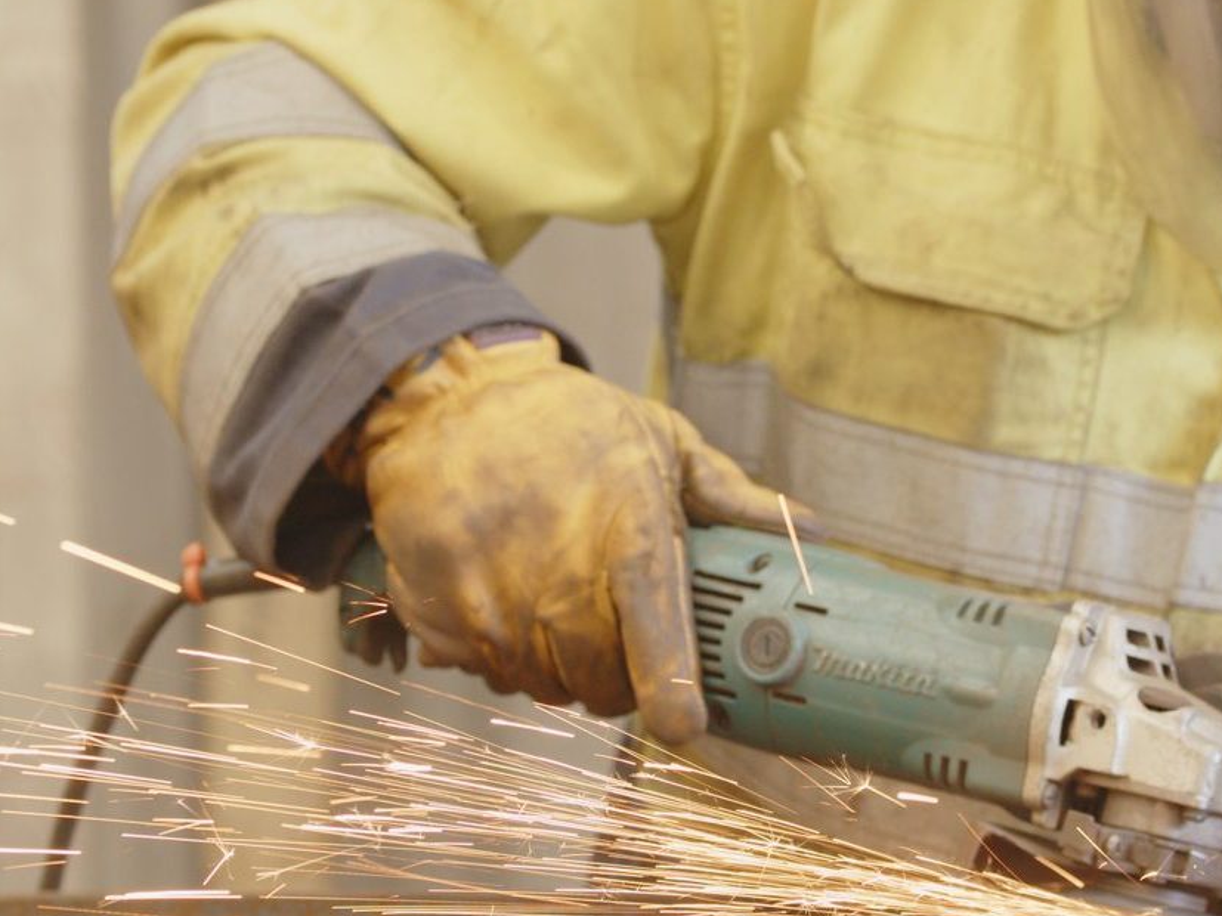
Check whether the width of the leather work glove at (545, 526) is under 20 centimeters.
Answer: Yes
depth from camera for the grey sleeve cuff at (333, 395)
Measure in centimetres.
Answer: 91.4
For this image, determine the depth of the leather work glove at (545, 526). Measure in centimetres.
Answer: 89.0
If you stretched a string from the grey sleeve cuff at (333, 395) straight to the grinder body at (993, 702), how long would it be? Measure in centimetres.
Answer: 24.1
